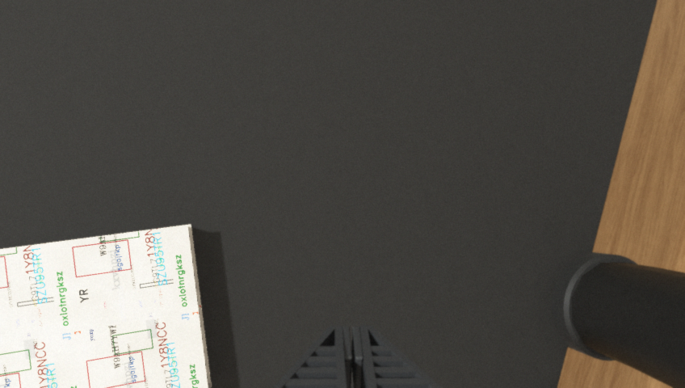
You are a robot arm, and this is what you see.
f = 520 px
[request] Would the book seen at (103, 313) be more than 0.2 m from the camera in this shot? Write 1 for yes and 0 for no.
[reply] 1
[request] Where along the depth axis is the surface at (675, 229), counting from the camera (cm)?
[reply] 137.3 cm.
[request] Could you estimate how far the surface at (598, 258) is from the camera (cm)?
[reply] 44.4 cm.
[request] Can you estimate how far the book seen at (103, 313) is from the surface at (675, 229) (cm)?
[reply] 145.0 cm.
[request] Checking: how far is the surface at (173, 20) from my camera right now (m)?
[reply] 0.400 m.
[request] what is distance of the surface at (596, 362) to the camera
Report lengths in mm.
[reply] 1314 mm.
